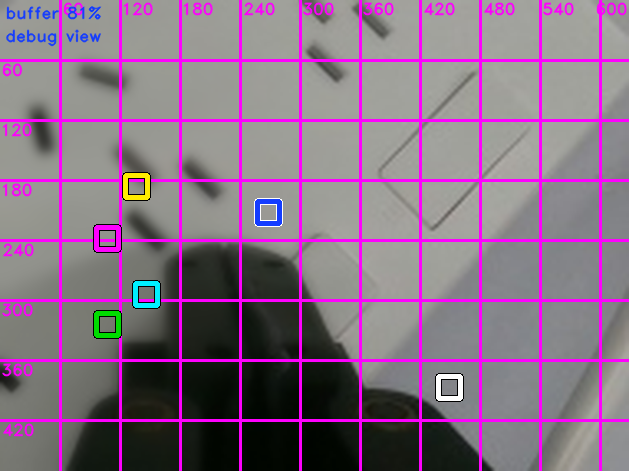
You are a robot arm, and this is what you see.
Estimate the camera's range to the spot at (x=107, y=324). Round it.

0.11 m.

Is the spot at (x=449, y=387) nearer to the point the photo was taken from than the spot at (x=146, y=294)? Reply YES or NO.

NO.

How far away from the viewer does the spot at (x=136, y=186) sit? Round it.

0.11 m.

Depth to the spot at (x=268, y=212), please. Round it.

0.12 m.

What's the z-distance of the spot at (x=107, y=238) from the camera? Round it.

0.11 m.

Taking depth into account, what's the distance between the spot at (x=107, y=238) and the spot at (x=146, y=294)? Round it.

0.01 m.

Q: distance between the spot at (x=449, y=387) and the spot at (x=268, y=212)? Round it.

0.06 m.

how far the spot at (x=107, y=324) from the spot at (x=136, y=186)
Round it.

0.02 m.

